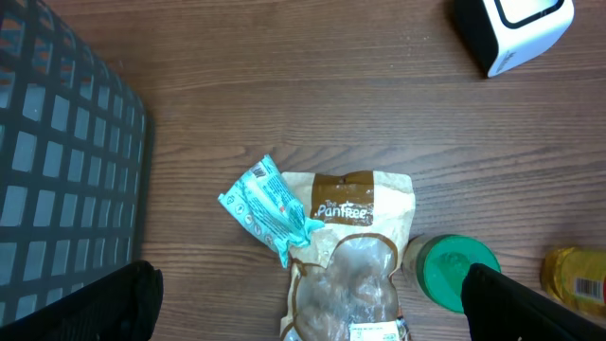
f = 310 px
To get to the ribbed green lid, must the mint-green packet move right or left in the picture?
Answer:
right
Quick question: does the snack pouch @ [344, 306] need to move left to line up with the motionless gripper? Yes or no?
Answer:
yes
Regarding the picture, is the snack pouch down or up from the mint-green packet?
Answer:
down
